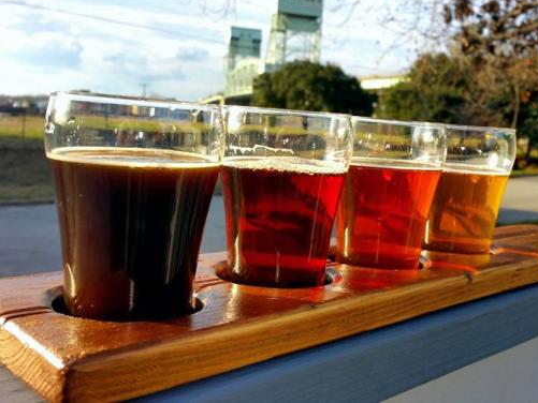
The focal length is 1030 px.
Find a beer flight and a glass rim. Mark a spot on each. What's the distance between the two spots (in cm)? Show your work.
Beer flight: at (264, 195), depth ≈ 47.0 cm
Glass rim: at (129, 100), depth ≈ 40.4 cm
Offset across the image ≈ 6.2 cm
Depth offset = 47.0 − 40.4 = 6.6 cm
Distance = √(offset across the image² + depth offset²) = √(6.2² + 6.6²) = 9.1 cm
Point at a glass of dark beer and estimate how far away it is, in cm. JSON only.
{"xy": [131, 199], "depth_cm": 39.7}
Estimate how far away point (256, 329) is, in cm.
40.7
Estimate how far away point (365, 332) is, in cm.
46.8
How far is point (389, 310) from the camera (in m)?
0.48
